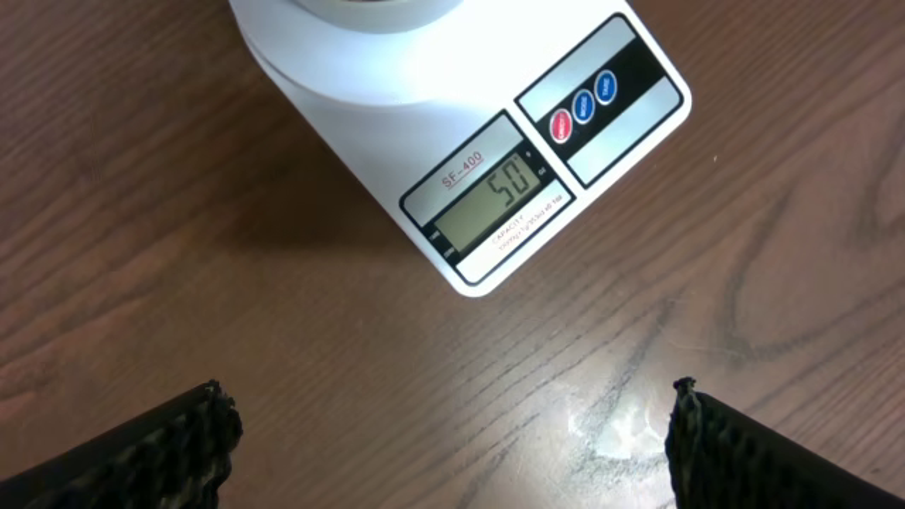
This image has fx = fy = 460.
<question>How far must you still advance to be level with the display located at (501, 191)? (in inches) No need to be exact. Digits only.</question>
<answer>5</answer>
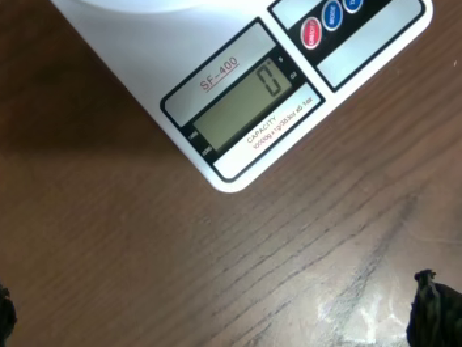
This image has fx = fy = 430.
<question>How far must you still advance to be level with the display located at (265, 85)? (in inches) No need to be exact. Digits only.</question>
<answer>6</answer>
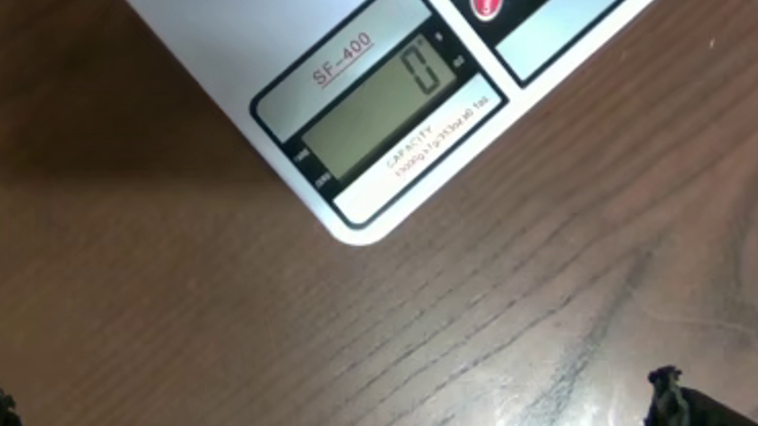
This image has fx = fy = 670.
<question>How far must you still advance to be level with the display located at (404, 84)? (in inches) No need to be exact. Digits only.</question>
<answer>5</answer>
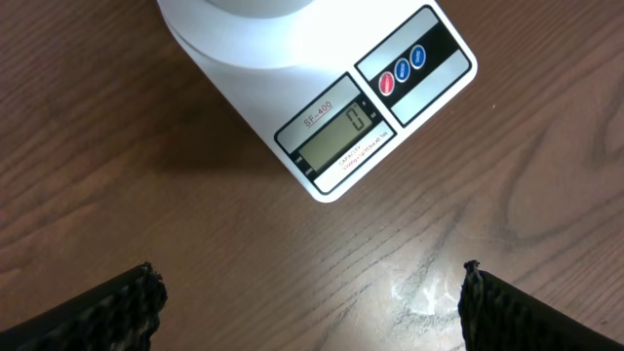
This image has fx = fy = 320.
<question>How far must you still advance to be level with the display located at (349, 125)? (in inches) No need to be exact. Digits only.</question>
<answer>5</answer>
